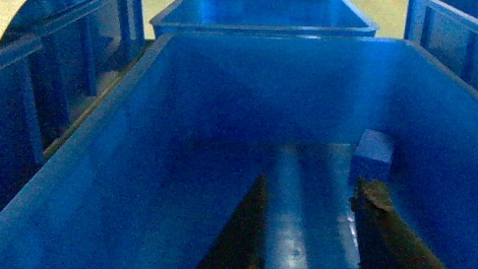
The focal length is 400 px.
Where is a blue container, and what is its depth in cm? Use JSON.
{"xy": [295, 16], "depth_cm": 90.8}
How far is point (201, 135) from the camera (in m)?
0.55
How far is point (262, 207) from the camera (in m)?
0.09
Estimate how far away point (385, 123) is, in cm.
53.2
